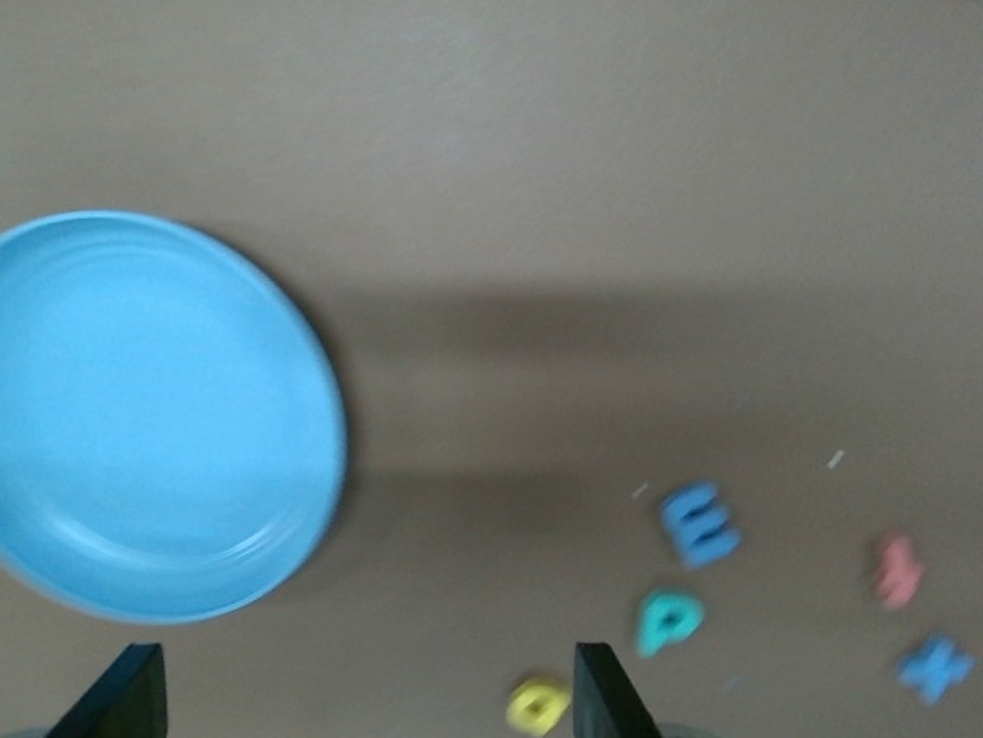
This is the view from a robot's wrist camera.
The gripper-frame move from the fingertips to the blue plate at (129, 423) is 128 mm left, 34 mm up and 173 mm forward.
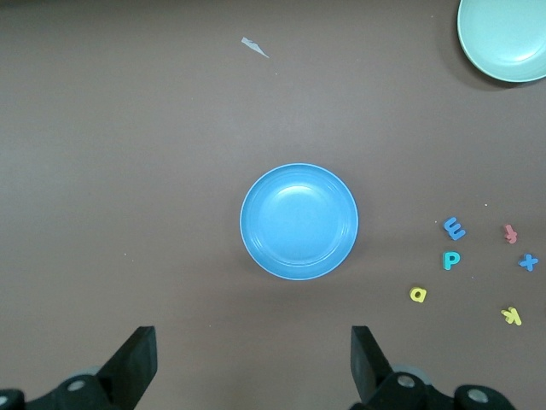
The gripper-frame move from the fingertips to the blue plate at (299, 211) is 50 mm right, 22 mm up and 409 mm forward.
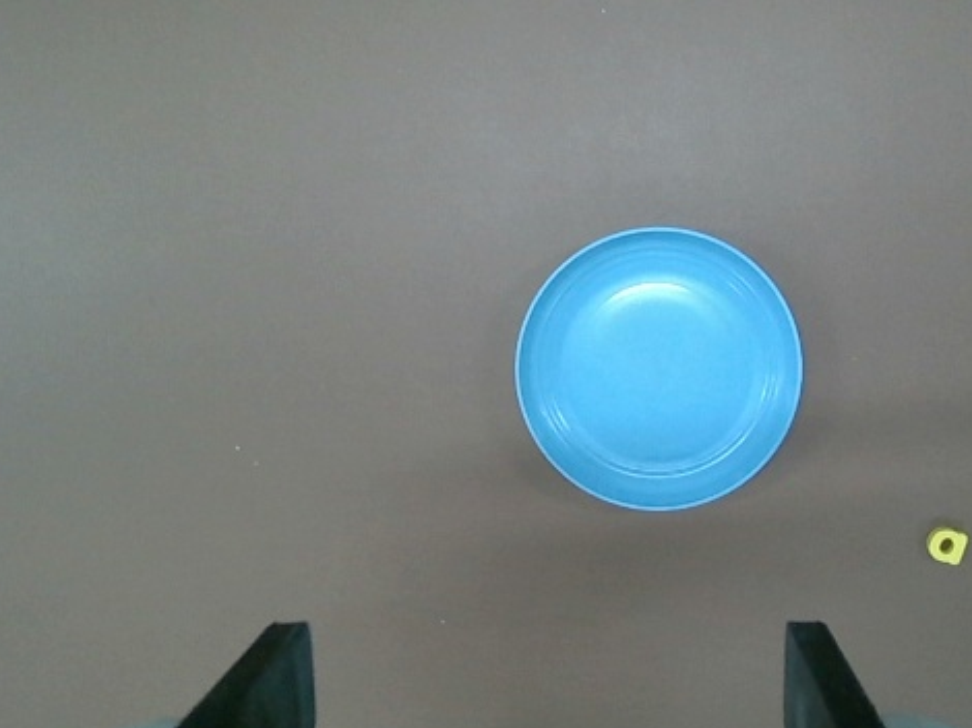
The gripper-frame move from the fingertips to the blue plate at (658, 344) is 50 mm right, 22 mm up and 409 mm forward.
